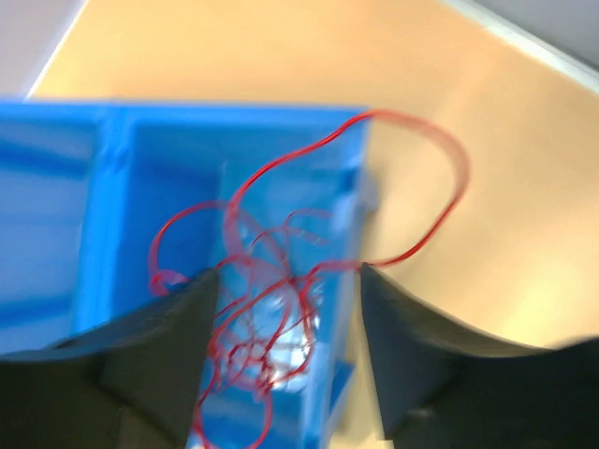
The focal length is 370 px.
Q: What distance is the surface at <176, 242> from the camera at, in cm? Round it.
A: About 28 centimetres.
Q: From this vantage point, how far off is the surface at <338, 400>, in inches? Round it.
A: Its depth is about 9 inches.
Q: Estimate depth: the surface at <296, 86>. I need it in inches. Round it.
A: The depth is 12 inches.
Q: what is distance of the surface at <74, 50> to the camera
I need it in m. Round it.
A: Approximately 0.38 metres.
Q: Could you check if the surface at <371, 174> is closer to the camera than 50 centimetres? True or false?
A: true
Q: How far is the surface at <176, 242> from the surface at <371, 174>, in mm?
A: Around 159 millimetres.
